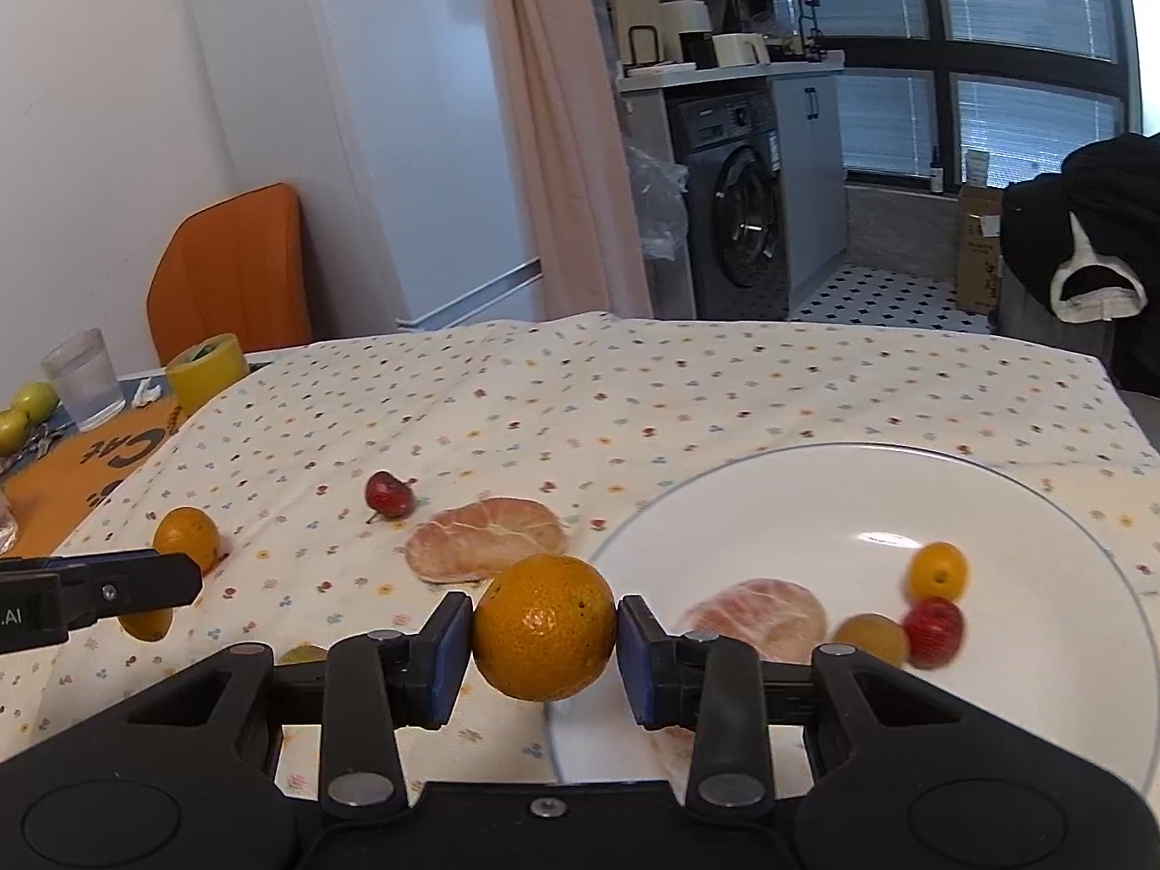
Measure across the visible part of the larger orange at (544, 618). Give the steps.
Actual size: about 3.2 cm
Edges: (541, 701), (547, 554)
Size in pixels = sqrt((547 - 541)^2 + (701 - 554)^2) = 147 px
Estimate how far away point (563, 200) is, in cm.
115.5
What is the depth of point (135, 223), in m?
1.063
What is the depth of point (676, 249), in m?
1.497
